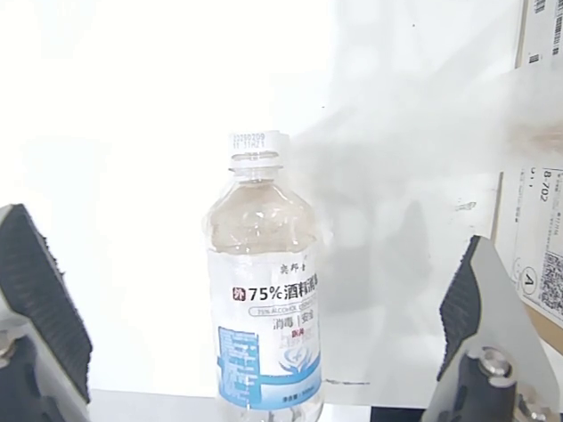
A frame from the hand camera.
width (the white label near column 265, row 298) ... 5.6 cm
